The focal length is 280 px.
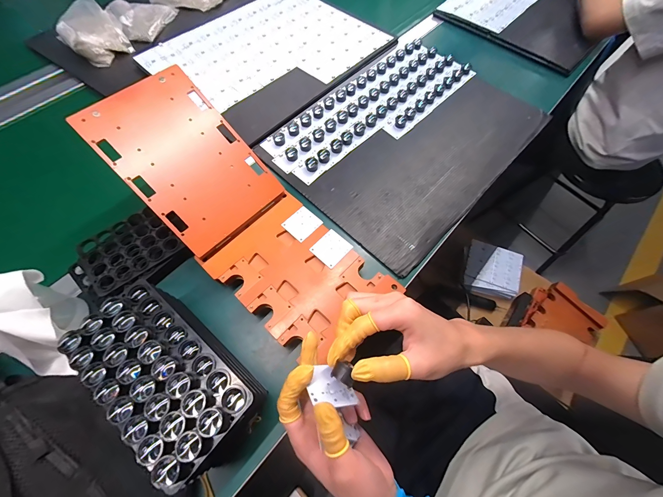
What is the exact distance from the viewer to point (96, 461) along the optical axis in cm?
31.5

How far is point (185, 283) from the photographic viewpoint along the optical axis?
413 mm

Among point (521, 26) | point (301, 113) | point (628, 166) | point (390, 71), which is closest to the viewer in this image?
point (301, 113)

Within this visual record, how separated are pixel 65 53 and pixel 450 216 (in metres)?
0.903

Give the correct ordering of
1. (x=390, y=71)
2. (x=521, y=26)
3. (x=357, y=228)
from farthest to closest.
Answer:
1. (x=521, y=26)
2. (x=390, y=71)
3. (x=357, y=228)

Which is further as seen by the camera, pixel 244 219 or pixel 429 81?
pixel 429 81

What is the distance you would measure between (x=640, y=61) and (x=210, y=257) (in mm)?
1018

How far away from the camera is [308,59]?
2.042 feet

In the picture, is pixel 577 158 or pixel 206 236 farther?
pixel 577 158

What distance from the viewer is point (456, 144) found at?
52.6 cm

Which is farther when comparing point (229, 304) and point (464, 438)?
point (464, 438)

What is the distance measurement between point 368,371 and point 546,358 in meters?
0.244

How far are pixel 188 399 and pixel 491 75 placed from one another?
0.892 meters

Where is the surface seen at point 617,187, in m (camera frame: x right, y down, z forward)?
(0.870, -0.186, 0.856)

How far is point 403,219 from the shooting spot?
1.510 feet

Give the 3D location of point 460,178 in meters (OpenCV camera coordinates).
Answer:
(0.229, -0.125, 0.501)

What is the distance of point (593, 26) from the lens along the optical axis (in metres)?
0.670

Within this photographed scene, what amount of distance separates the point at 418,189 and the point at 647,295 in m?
1.153

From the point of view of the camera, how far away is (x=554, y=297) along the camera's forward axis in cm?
87.4

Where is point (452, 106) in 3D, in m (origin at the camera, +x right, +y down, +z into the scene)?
(0.233, -0.274, 0.544)

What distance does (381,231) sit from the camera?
0.451 meters

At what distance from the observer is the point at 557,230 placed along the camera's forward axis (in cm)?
134.1

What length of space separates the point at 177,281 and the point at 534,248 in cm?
129.5
